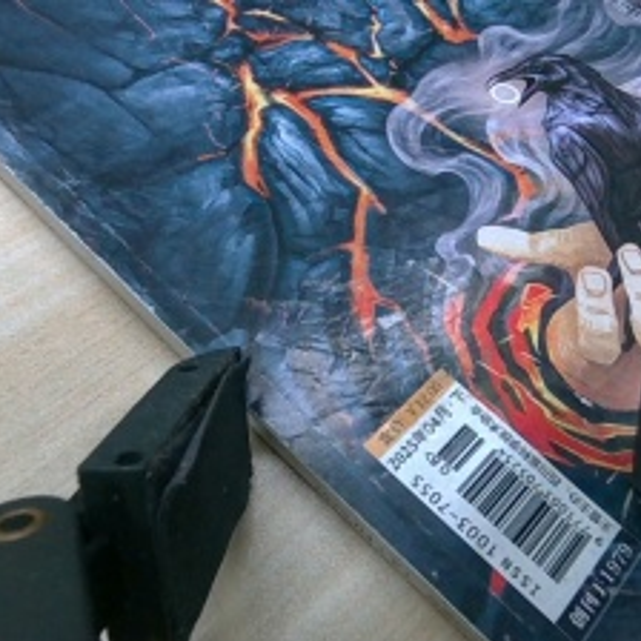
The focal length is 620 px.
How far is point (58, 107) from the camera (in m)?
0.125
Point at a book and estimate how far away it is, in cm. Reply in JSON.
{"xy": [430, 196], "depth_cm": 12.0}
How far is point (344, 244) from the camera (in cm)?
11.0
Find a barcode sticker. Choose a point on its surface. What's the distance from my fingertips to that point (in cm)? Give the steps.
Where the fingertips would meet: at (451, 379), depth: about 11.2 cm
Barcode sticker: at (545, 536), depth: about 8.9 cm
Forward = object depth - fingertip depth = 8.9 - 11.2 = -2.3 cm
Right of the fingertips: about 1.1 cm
Down from the fingertips: about 2.1 cm
Distance = sqrt(forward^2 + right^2 + down^2) = sqrt((-2.3)^2 + 1.1^2 + 2.1^2) = 3.3 cm
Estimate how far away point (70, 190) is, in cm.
11.2
